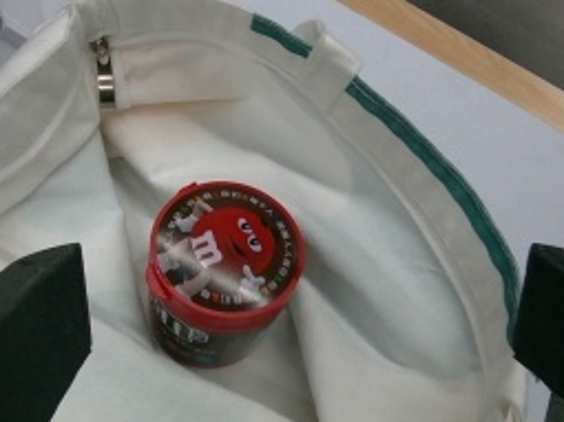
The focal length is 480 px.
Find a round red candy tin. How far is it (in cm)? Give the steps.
Position in the image: (226, 241)
Edge pixels: (147, 273), (299, 273)
Apparent span = 299 - 147 = 152 px
Real span ≈ 6.1 cm
Depth = focal length × real span / apparent span = 480 × 6.1 / 152 = 19.3 cm
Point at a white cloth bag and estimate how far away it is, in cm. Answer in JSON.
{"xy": [366, 407], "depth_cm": 20.3}
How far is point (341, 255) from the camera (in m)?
0.235
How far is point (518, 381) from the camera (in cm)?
18.2
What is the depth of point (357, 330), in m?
0.227
